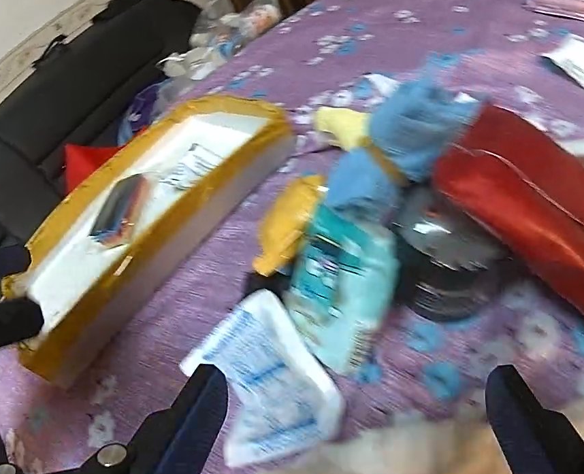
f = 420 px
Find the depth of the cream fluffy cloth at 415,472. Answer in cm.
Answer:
approximately 13.0 cm
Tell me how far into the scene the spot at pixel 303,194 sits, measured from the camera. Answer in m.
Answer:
approximately 0.260 m
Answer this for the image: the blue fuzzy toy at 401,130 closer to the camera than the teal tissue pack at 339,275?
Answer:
yes
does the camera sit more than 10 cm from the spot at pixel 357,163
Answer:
yes
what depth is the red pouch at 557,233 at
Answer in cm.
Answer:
approximately 14.3 cm
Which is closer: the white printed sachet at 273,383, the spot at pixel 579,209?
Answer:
the spot at pixel 579,209
